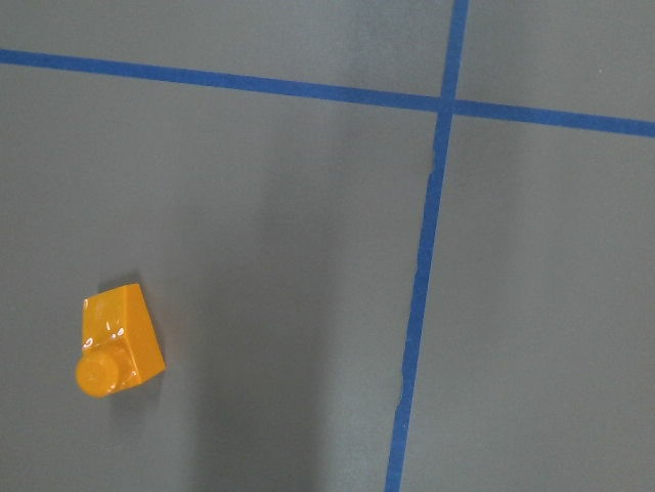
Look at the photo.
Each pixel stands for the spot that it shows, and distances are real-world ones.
what is distance between point (590, 424) and point (317, 191)
Round it.
24 cm

Please report the distance between the lens and point (511, 23). Round it.
32 cm

Compute the norm of the vector from point (36, 264) to point (121, 453). Round it.
15 cm

From point (454, 158), how far is point (511, 23)? Round it.
10 cm

